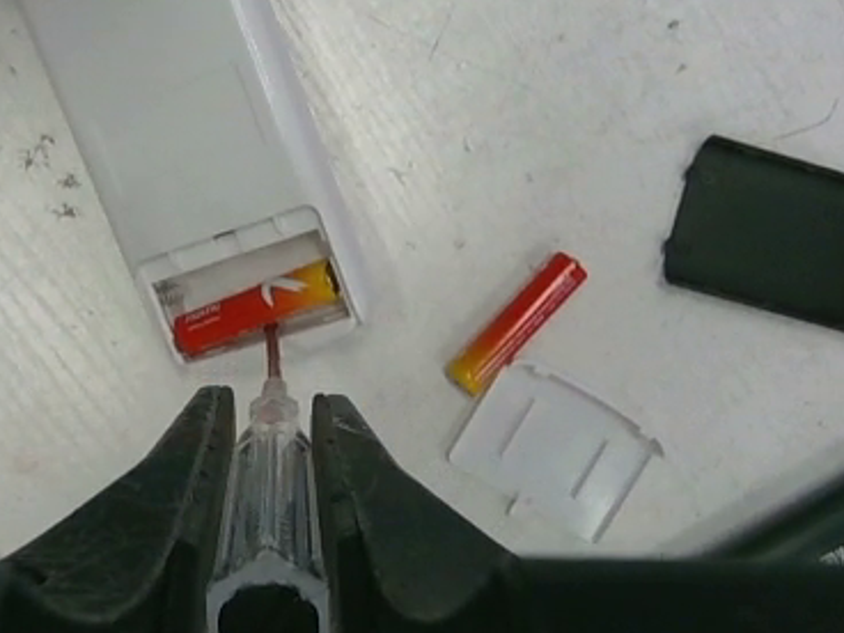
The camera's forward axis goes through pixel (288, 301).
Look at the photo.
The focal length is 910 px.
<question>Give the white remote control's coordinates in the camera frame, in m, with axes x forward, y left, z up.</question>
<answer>[0.198, 0.031, 0.054]</answer>
